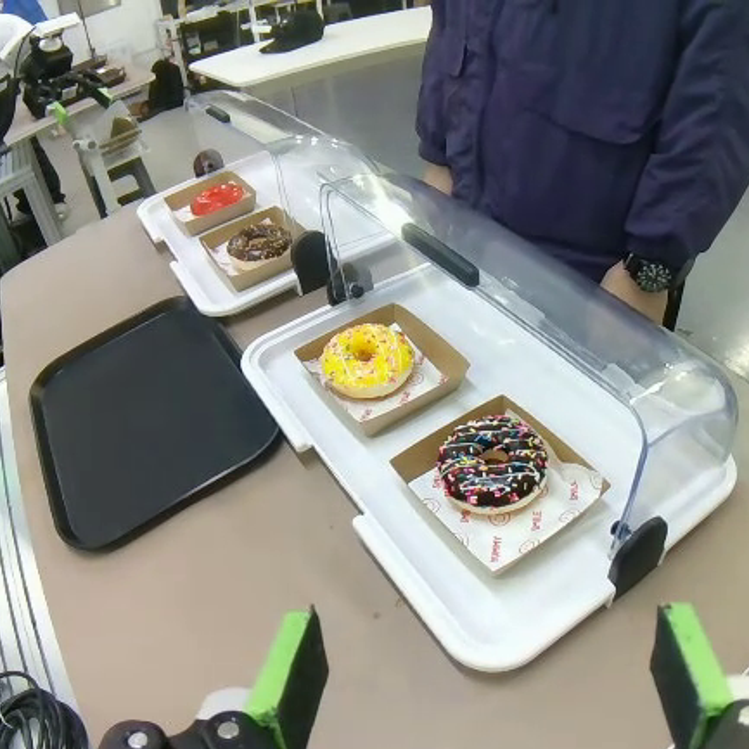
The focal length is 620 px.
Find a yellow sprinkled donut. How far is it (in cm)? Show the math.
Location: (365, 358)
Endpoints: (320, 361), (412, 361)
Span in pixels = 412 - 320 = 92 px
Actual span ~ 9.5 cm
Depth = focal length * actual span / span in pixels = 620 * 9.5 / 92 = 64.0 cm
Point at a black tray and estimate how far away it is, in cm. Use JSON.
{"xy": [149, 419], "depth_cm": 62.9}
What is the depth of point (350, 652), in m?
0.45
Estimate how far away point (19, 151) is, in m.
1.68
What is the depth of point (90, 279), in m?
0.84
